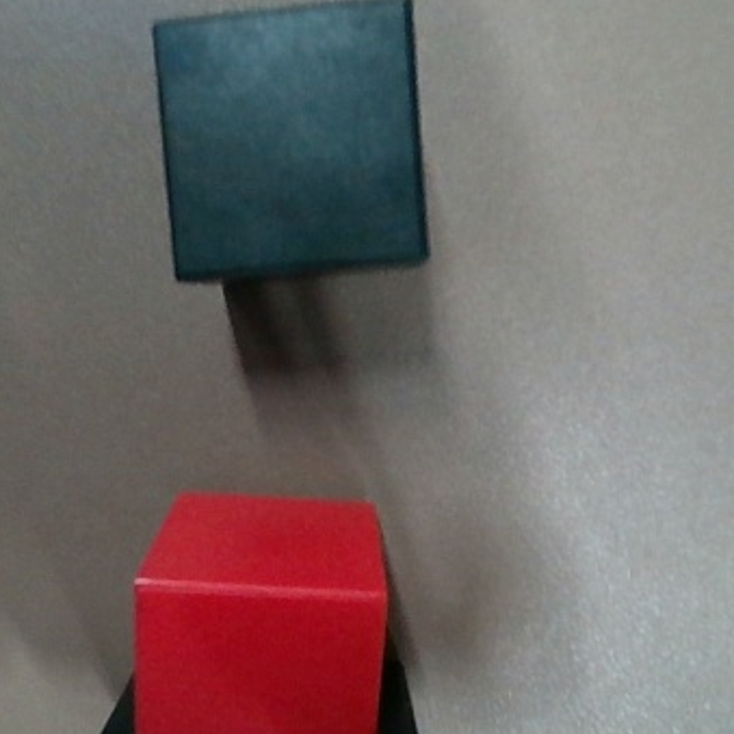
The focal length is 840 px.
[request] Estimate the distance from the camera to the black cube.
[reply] 10.1 cm.
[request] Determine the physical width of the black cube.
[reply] 3.1 cm.
